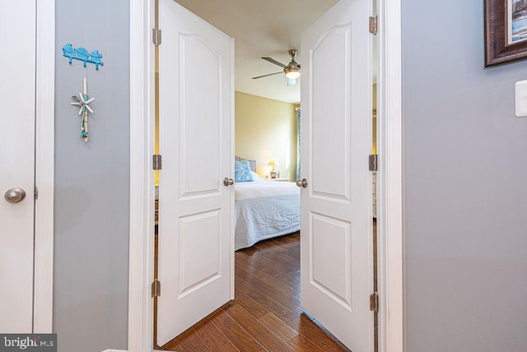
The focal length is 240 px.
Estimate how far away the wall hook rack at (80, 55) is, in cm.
113.6
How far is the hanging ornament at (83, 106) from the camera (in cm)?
114.1
